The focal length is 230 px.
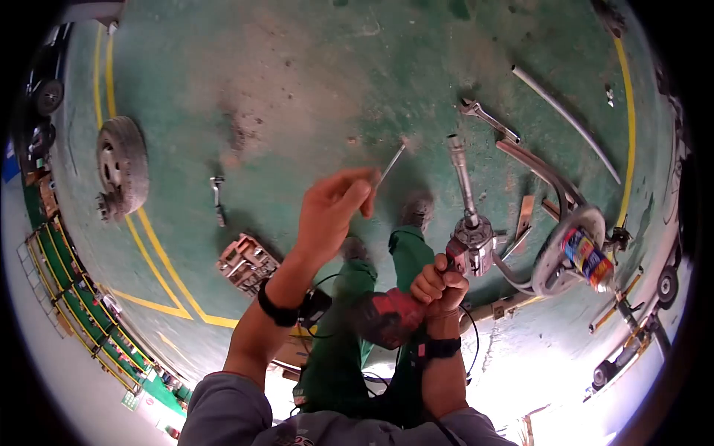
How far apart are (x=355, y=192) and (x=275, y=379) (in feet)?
4.729

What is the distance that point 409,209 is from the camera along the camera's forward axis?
0.789 m

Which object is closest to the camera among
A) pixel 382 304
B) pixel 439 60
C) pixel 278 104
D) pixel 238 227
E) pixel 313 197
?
pixel 313 197

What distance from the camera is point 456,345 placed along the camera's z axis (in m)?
0.344

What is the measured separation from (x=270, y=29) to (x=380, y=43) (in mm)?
401

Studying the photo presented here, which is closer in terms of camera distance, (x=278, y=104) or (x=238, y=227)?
(x=278, y=104)

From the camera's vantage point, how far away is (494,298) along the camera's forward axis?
0.986m

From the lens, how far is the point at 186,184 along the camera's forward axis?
2.841ft

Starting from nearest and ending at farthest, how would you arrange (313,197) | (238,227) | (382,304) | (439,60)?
(313,197)
(382,304)
(439,60)
(238,227)

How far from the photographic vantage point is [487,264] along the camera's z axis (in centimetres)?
33.7

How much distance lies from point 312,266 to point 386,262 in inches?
28.39

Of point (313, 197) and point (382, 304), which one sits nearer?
point (313, 197)

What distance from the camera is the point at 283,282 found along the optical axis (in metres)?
0.278

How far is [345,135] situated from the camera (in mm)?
744

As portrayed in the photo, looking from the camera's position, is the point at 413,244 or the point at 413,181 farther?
the point at 413,181

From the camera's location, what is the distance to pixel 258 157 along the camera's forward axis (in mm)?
809

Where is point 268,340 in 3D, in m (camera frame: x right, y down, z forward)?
(-0.121, 0.193, 0.292)

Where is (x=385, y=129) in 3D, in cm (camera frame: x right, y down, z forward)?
(12.1, -27.5, 71.9)

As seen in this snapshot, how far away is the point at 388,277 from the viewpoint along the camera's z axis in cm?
99.7

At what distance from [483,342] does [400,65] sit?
1.595 metres

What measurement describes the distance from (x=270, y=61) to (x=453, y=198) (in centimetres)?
83.8

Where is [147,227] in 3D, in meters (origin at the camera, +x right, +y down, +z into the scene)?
(-1.301, 0.095, 1.046)

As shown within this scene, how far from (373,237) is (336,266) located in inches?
9.24
